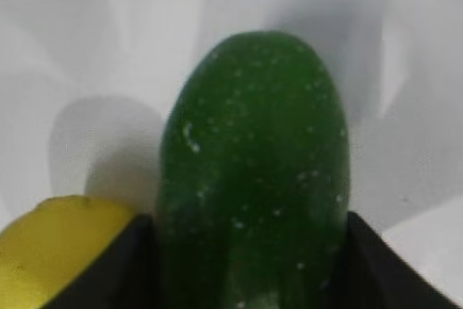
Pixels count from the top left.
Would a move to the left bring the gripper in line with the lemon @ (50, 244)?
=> yes
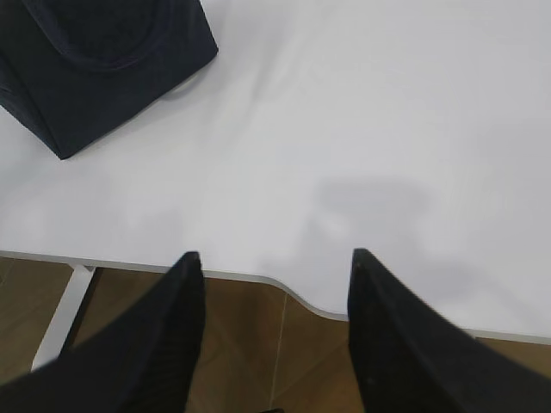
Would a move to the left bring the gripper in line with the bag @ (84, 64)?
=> yes
